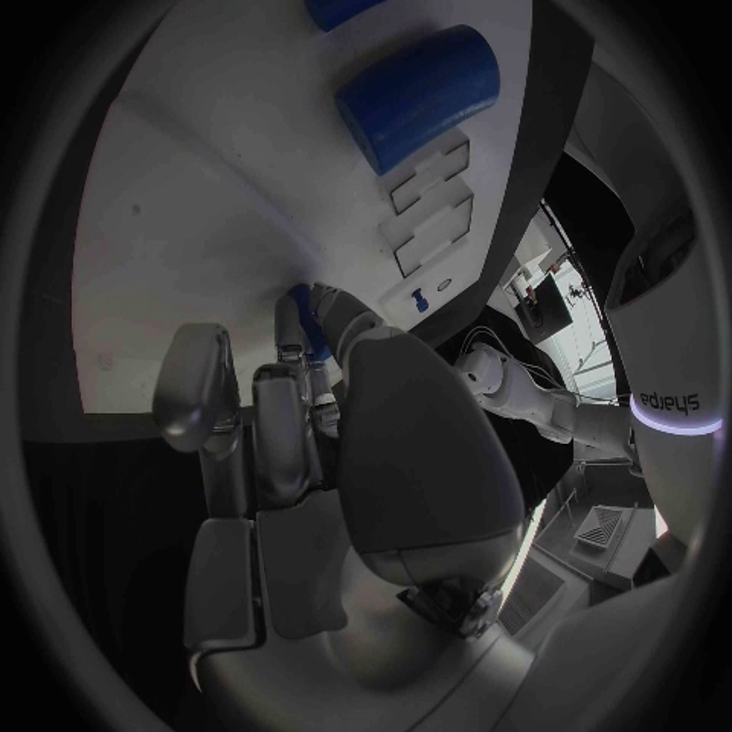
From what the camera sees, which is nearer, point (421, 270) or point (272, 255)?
point (272, 255)

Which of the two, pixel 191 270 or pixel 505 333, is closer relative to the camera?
pixel 191 270

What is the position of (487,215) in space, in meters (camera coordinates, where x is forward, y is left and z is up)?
(0.167, -0.131, 0.124)

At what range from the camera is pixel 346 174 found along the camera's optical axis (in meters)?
0.086

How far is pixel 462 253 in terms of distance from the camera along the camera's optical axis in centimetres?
20.8

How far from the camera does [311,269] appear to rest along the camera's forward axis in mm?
119

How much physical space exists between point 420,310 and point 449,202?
0.116 metres

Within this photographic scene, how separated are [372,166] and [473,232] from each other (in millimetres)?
169

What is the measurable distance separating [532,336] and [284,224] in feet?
6.375

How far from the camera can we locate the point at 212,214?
0.200ft

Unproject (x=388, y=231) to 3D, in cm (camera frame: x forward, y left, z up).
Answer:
(11.9, -1.7, 6.8)

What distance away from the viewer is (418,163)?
0.089 meters

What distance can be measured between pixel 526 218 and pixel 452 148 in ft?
0.790

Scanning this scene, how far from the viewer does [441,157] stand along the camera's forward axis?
0.288 feet

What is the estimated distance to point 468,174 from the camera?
0.114 meters

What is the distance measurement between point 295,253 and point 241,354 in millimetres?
84

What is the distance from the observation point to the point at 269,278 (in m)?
0.106

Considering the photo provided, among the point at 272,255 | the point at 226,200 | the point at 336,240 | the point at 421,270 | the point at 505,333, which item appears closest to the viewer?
the point at 226,200

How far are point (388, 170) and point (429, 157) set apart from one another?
47 millimetres

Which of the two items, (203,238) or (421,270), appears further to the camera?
(421,270)

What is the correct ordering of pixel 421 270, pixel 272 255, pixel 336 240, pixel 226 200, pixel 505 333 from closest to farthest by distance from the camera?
pixel 226 200 → pixel 272 255 → pixel 336 240 → pixel 421 270 → pixel 505 333

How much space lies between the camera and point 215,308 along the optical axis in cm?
9.8

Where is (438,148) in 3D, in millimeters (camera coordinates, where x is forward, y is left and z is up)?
(85, -43, 96)
